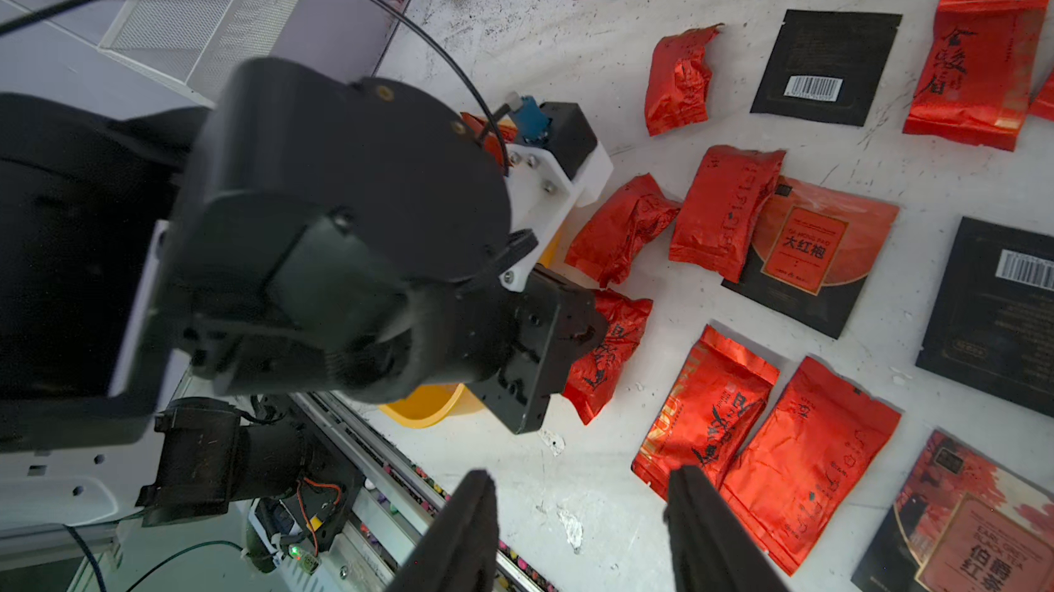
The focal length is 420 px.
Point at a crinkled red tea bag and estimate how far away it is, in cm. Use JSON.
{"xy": [713, 405], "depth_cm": 27.3}
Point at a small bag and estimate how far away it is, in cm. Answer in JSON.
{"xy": [638, 212], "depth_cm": 32.2}
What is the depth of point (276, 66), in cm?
8.9
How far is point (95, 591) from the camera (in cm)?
55.3
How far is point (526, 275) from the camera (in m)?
0.202
